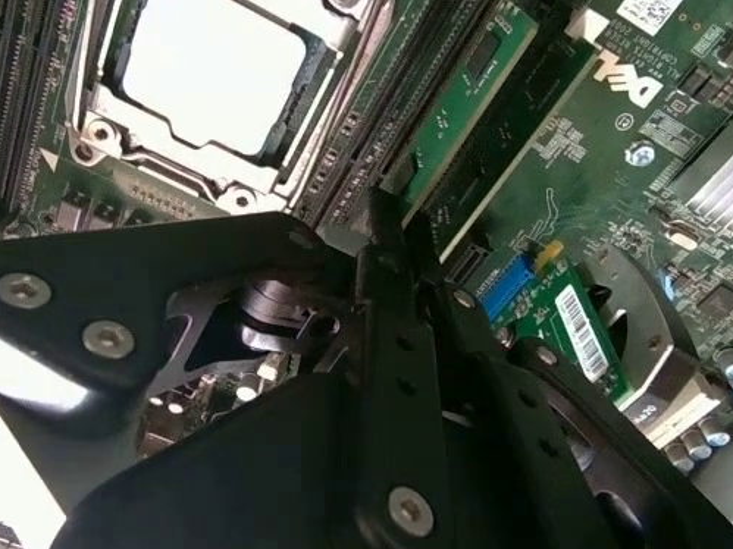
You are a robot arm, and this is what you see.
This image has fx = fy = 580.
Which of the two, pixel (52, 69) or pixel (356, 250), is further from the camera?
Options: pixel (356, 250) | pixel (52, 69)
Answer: pixel (52, 69)
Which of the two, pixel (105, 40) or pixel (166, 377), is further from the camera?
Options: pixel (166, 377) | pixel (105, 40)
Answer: pixel (105, 40)
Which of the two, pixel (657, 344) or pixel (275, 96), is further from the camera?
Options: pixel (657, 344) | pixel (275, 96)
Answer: pixel (275, 96)
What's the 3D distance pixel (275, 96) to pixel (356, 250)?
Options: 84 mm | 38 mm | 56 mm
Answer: 56 mm
